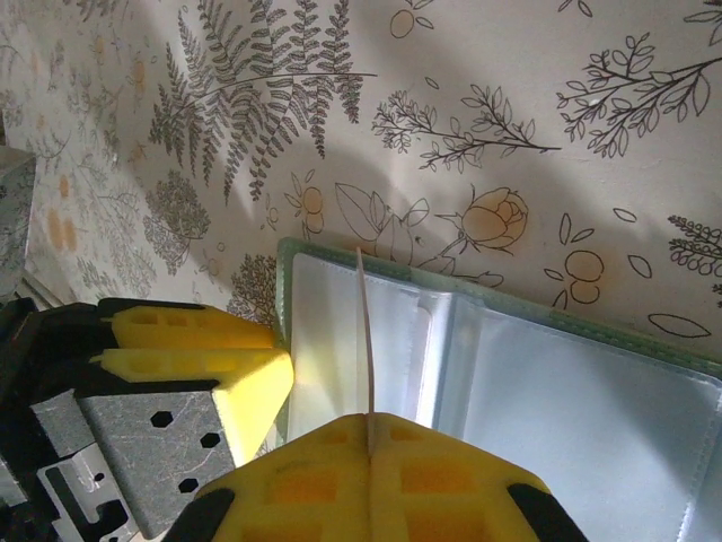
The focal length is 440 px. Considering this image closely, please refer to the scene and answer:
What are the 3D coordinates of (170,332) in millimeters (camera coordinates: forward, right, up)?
(165, -73, -23)

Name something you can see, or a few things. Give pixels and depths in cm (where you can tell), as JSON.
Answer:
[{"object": "card", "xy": [361, 340], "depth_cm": 15.3}, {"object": "clear pockets", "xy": [587, 395]}]

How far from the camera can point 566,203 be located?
0.108 m

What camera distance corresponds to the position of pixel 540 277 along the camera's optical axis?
0.115 meters

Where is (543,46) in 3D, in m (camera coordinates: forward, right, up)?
(0.106, 0.044, 0.054)

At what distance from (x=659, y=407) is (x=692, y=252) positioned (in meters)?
0.035

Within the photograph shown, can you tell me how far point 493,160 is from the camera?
0.389 feet

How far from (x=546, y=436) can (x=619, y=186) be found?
6.5cm

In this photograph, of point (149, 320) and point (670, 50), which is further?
point (149, 320)

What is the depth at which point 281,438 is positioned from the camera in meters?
0.196

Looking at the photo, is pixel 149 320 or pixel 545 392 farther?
pixel 149 320

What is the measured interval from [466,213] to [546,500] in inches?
3.23

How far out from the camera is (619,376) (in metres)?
0.101

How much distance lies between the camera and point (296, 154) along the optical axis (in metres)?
0.169

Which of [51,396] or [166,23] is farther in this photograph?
[166,23]

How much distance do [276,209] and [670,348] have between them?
0.461 ft

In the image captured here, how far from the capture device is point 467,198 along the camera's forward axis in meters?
0.125

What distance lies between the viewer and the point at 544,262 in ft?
0.373
